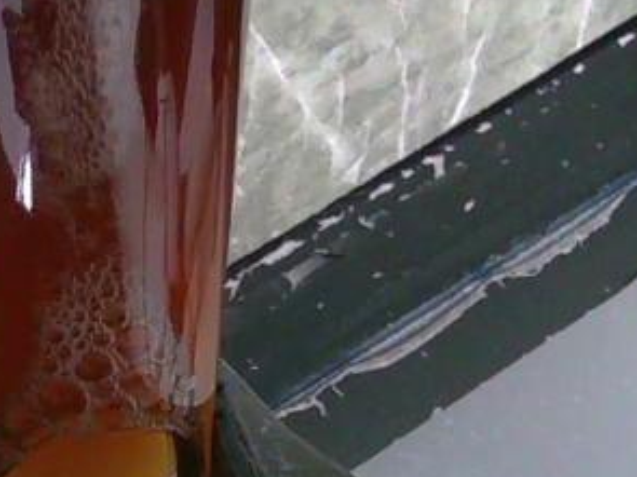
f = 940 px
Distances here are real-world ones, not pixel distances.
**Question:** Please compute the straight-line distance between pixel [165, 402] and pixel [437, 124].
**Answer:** 23.3 cm.

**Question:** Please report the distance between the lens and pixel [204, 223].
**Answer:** 11.0 cm.

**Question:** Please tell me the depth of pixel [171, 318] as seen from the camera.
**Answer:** 10.8 cm.

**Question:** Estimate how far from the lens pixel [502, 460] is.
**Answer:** 43.8 cm.

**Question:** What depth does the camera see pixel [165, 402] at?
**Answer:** 10.9 cm.

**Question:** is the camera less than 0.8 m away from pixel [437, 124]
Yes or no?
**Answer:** Yes.

